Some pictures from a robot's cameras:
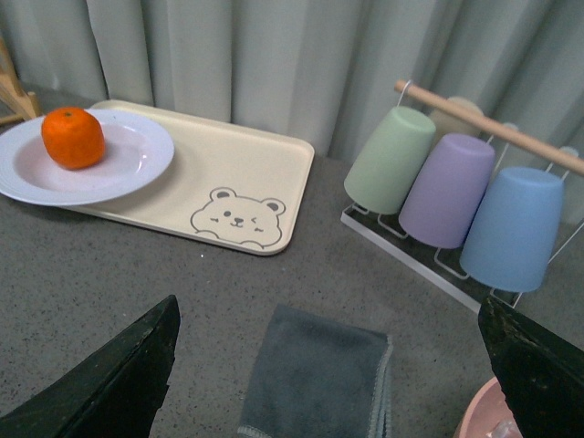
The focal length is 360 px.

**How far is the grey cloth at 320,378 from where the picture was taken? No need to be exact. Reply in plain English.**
That's 13 inches.

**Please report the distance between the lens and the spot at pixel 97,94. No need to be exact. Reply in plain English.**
26 inches or so.

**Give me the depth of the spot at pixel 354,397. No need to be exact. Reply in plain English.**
It's roughly 12 inches from the lens.

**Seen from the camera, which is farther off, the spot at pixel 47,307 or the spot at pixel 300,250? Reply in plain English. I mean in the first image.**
That would be the spot at pixel 300,250.

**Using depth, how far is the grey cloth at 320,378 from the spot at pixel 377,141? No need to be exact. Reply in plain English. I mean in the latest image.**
It comes to 10 inches.

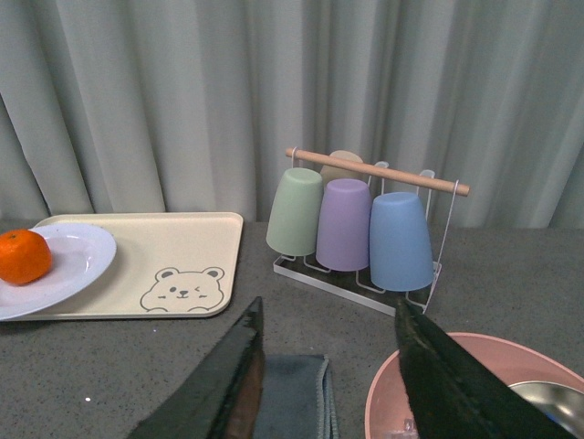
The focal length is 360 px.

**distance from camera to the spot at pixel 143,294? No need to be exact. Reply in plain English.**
The spot at pixel 143,294 sits about 21 inches away.

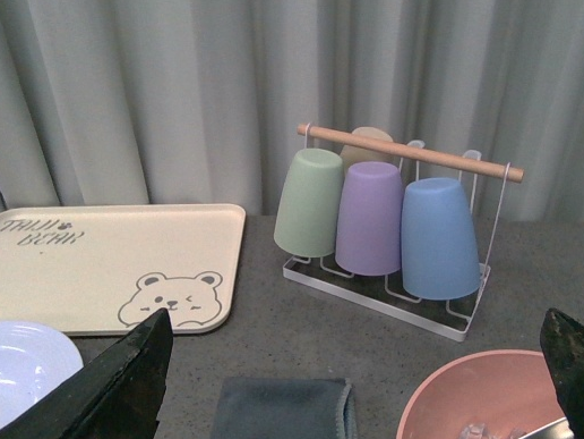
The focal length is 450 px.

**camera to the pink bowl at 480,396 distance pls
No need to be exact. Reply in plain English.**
13 inches.

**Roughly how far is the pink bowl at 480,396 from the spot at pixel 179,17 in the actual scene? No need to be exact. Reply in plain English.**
My estimate is 21 inches.

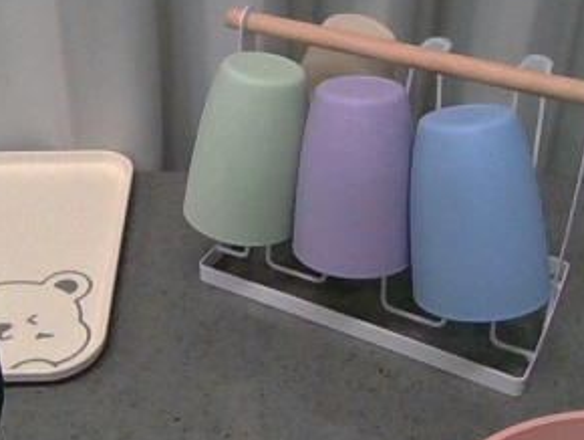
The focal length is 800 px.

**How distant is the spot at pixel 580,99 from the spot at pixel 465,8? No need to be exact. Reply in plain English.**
roughly 10 inches

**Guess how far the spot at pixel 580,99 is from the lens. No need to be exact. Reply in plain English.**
Close to 18 inches.

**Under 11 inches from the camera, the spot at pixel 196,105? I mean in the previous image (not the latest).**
no

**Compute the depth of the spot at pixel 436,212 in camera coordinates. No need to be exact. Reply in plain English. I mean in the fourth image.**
Estimated at 18 inches.

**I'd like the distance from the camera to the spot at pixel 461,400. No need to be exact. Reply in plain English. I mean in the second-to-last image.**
13 inches from the camera.

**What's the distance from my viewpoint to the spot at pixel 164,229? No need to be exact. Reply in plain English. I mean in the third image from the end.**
Roughly 27 inches from the viewpoint.

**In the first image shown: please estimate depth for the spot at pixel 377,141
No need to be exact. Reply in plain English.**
Somewhere near 16 inches.

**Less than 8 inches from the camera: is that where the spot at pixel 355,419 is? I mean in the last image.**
no

